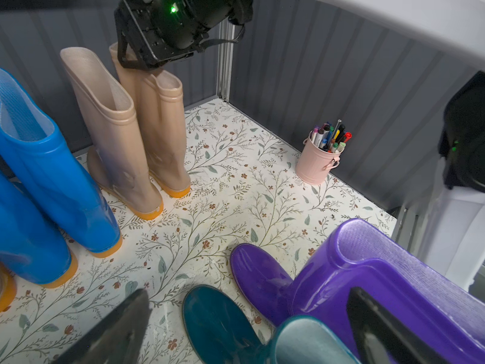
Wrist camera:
Prompt: Which is nearer to bumping into the bottom border of the picture: the tall purple rubber boot at 318,283 or the tall bright blue rubber boots at 50,176?
Response: the tall purple rubber boot

Prompt: Turn the photo upside down with a half-turn. Is the tall bright blue rubber boots at 50,176 then to the right or left of the tall purple rubber boot at 318,283?
Response: right

Prompt: If this photo were printed mirror-reversed across a two-page spread, which page would the tall beige rubber boots at 116,141 be on, left or right?
Response: right

Prompt: Suppose a fan blew on the tall purple rubber boot at 318,283 from the side that faces away from the centre of the picture. Which way would it get pushed, left or right?
Response: left

Prompt: If x were measured leftward from the right edge, which of the tall bright blue rubber boots at 50,176 and the image centre would have the higher x, the object or the centre?
Response: the object

Prompt: Seen from the camera, to align the gripper with the tall beige rubber boots at 116,141, should I move the gripper right or left?
Response: left

